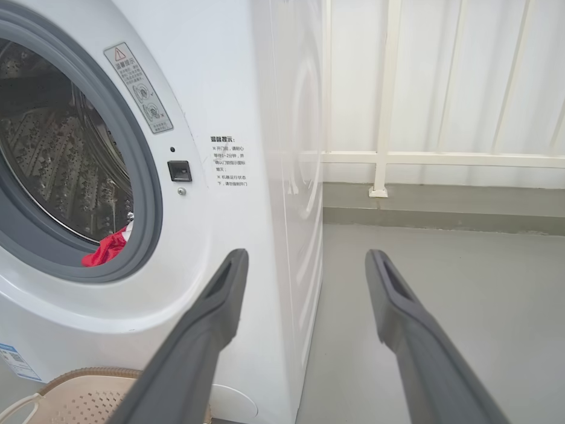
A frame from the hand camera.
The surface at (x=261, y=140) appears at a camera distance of 25 cm.
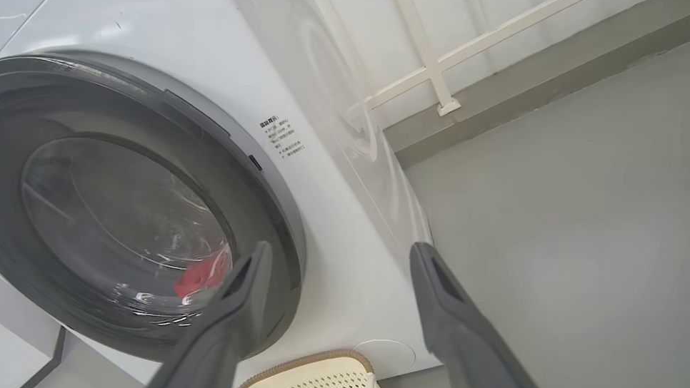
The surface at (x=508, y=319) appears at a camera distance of 58 cm.
